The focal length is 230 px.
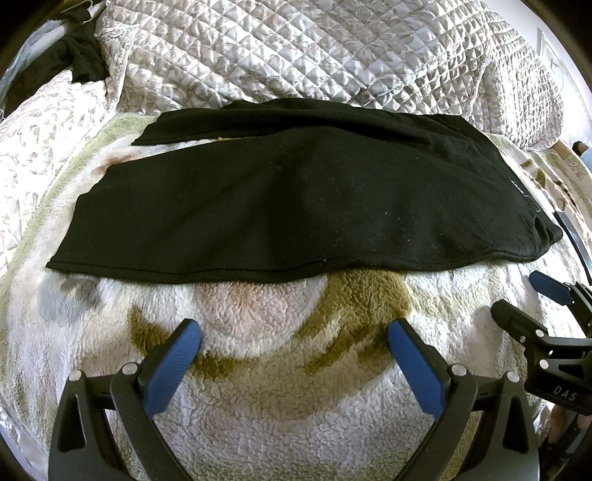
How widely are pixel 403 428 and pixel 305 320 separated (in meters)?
0.075

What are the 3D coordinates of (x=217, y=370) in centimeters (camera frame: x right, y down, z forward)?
(-3.5, 5.5, 9.2)

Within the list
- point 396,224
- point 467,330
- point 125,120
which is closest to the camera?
point 467,330

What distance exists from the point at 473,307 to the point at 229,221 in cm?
17.3

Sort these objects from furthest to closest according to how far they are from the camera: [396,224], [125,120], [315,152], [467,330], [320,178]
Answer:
[125,120] > [315,152] > [320,178] > [396,224] > [467,330]

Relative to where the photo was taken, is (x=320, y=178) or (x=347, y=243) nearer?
(x=347, y=243)

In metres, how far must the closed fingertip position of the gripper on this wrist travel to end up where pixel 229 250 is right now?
0.052

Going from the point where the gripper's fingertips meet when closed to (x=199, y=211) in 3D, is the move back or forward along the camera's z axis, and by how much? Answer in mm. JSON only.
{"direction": "forward", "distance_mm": 20}

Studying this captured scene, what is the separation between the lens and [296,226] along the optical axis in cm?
13.8

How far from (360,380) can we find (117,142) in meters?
0.391

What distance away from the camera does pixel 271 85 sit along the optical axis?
12.49 inches

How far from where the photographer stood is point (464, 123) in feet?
0.995

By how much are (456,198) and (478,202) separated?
37mm

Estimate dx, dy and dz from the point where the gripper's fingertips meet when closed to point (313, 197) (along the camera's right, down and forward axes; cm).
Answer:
(1.4, -7.2, 1.9)

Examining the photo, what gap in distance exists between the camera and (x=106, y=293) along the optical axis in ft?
0.357

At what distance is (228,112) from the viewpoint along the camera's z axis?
0.779 feet

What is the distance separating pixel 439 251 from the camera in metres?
0.133

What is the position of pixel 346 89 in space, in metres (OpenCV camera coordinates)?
(0.101, -0.304, 0.332)

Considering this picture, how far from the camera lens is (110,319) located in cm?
10.0

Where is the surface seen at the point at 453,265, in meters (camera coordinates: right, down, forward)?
(0.110, 0.008, 0.128)

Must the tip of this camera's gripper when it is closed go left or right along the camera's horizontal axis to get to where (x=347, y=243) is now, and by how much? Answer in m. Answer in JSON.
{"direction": "right", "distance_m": 0.032}

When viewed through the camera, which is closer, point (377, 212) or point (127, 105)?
point (377, 212)

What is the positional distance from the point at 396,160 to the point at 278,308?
191mm

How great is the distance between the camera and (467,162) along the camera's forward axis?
0.742 ft

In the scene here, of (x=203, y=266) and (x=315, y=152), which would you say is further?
(x=315, y=152)

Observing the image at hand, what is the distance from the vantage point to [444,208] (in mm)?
162

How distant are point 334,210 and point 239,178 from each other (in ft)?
0.269
